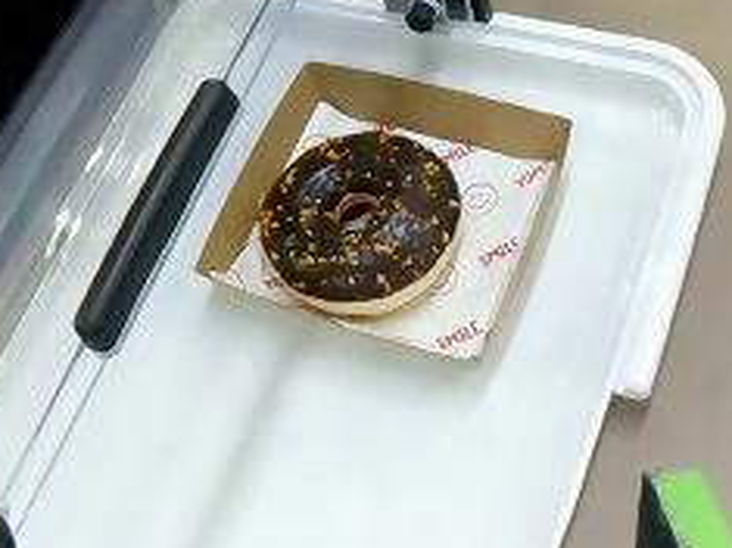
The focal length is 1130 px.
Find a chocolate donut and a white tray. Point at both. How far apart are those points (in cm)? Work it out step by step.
Chocolate donut: pixel (359, 222), depth ≈ 51.3 cm
White tray: pixel (291, 521), depth ≈ 46.8 cm
Offset in the image plane ≈ 13.1 cm
Depth offset = 51.3 - 46.8 = 4.5 cm
Total distance = √(offset in the image plane² + depth offset²) = √(13.1² + 4.5²) = 13.9 cm
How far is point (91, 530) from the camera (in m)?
0.487
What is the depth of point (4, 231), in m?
0.375
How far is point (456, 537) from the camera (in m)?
0.447
